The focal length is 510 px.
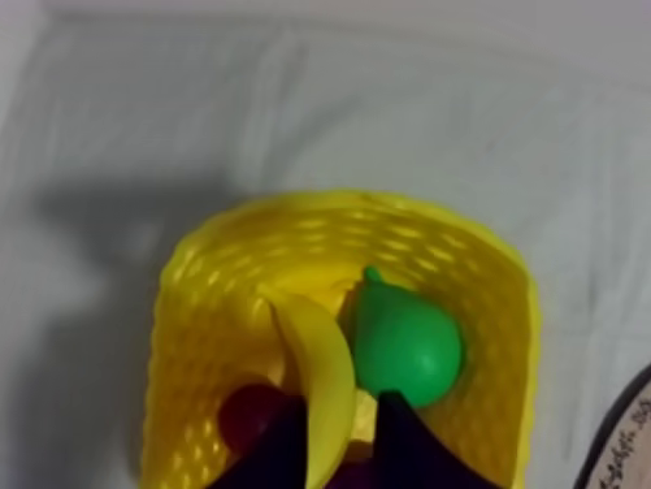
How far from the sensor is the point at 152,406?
228 millimetres

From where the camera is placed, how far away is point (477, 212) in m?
0.35

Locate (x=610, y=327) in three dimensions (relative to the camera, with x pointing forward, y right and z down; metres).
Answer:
(0.334, 0.215, 0.062)

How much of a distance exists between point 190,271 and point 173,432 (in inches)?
3.43

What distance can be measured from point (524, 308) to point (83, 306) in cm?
29.0

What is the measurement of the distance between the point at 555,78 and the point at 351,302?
247 mm

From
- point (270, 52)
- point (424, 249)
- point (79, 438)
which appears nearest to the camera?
point (424, 249)

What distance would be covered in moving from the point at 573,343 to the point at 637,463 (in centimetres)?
11.8

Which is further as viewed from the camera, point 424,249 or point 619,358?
point 619,358

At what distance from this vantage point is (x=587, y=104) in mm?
359

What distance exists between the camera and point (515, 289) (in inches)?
9.39

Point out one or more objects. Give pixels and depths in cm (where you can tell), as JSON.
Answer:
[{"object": "green pear", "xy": [409, 346], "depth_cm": 27.3}, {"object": "yellow basket", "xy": [186, 325], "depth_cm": 25.1}, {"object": "yellow banana", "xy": [316, 359]}, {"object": "small red fruit", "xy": [250, 414], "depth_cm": 28.6}]

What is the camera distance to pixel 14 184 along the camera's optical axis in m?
0.34

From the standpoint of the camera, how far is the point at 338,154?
357 millimetres

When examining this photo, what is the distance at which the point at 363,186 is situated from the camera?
1.158ft

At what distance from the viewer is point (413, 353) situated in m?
0.27

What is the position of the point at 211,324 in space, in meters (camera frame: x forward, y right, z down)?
(0.275, -0.064, 0.045)

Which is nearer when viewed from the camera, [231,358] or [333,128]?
[231,358]
